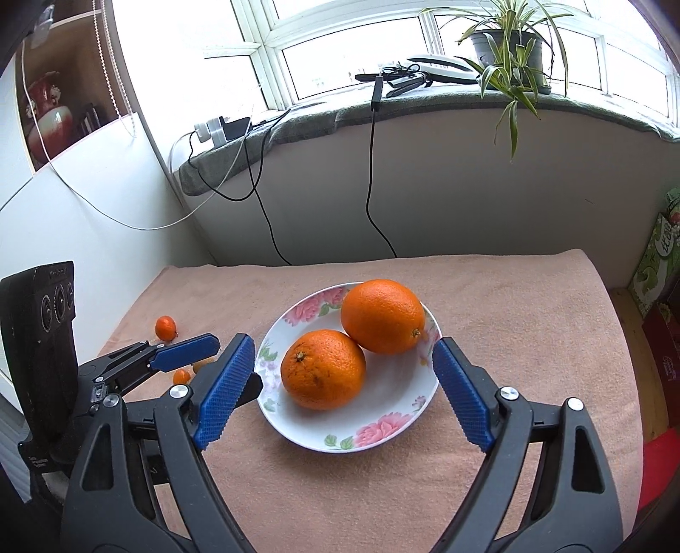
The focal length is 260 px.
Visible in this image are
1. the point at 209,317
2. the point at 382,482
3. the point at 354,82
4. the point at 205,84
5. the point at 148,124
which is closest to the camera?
the point at 382,482

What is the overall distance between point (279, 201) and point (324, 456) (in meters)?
0.441

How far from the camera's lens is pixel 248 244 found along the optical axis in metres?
0.602

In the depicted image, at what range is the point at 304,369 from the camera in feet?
0.630

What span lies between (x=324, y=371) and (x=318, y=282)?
0.182 m

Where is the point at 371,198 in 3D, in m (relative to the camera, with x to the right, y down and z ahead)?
(0.052, -0.123, 0.444)

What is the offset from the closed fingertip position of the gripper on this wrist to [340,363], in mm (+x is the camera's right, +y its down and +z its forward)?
(-2, 36, 63)

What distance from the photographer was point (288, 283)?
37.3cm

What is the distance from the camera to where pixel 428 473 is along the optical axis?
0.147 metres

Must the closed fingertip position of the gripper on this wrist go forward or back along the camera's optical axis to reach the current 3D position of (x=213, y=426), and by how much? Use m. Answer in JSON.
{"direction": "back", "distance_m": 0.063}

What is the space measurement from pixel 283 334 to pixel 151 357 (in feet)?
0.474

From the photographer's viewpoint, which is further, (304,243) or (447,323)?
(304,243)

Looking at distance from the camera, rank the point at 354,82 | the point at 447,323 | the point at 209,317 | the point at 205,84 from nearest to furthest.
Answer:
1. the point at 447,323
2. the point at 209,317
3. the point at 205,84
4. the point at 354,82

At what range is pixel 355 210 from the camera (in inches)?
18.41

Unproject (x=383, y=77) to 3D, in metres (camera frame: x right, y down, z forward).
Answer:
(0.070, -0.317, 0.347)

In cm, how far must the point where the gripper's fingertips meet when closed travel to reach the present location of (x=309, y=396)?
8.9

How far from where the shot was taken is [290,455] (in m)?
0.186

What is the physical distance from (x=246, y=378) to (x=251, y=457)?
0.546 ft

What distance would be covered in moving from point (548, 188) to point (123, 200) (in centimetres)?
85.7

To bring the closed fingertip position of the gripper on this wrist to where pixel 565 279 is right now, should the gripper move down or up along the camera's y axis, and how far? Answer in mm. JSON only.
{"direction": "up", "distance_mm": 23}

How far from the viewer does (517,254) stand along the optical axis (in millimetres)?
435

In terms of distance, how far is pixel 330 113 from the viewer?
1.215 feet

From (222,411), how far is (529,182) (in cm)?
49.0

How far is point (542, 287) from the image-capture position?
24.1cm

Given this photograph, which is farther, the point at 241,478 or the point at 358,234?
the point at 358,234

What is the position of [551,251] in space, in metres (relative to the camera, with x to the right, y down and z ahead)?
(0.431, -0.034, 0.409)
